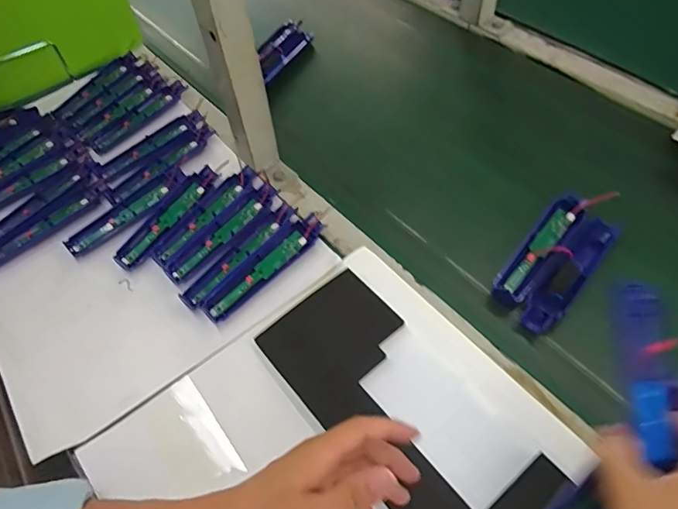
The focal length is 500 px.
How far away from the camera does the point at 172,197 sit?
24.37 inches

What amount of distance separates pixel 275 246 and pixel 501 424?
0.969 feet

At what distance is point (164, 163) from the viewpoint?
0.664 metres

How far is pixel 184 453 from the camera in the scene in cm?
47.5

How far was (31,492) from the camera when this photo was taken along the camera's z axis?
359 mm

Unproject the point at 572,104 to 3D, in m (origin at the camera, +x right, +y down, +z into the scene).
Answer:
(0.431, -0.279, 0.945)

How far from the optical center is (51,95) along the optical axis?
0.754 meters

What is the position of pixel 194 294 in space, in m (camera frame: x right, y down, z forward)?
(-0.162, 0.045, 0.546)

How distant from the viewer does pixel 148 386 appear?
492mm

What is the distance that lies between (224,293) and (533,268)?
1.126 ft

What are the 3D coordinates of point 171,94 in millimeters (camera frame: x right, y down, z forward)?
(-260, -247, 743)

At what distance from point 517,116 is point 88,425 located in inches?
34.57

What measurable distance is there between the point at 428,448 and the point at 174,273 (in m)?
0.323

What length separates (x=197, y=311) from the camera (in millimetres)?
534

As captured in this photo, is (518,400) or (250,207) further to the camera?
(250,207)

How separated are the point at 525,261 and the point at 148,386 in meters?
0.426

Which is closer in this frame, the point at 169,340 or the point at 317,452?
the point at 317,452

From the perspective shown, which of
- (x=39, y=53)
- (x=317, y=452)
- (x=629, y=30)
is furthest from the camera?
(x=629, y=30)

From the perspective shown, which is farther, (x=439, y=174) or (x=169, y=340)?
(x=439, y=174)

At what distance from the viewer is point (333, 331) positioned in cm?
52.5

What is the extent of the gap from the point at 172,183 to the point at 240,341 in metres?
0.244

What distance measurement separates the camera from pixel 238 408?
0.498m

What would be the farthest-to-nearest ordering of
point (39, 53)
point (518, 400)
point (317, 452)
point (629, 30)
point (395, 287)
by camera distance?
point (629, 30) → point (39, 53) → point (395, 287) → point (518, 400) → point (317, 452)
